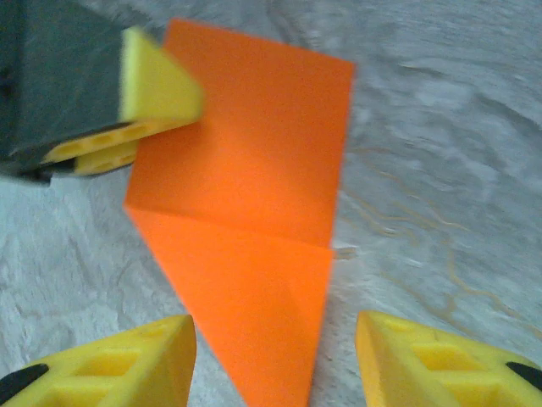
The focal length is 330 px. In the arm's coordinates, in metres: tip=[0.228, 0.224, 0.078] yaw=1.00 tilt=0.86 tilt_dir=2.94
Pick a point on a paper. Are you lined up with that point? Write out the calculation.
Paper: pixel (255, 170)
Spot straight below the gripper: (323, 325)
Error right in the picture ≈ -0.023 m
Error up in the picture ≈ 0.069 m
Picture right, in the arm's axes = (cos(yaw), sin(yaw)) = (cos(1.00), sin(1.00)) = (0.540, 0.841)
Picture up, in the arm's axes = (-sin(yaw), cos(yaw)) = (-0.841, 0.540)
Move = error right × picture right + error up × picture up = -0.023 × (0.540, 0.841) + 0.069 × (-0.841, 0.540) = (-0.070, 0.018) m
Goal = tip + move = (0.228, 0.224) + (-0.070, 0.018) = (0.158, 0.242) m
Distance to move = √((-0.070)² + 0.018²) = 0.072 m
Lined up (within 0.02 m)? 0.072 ≥ 0.02, so no
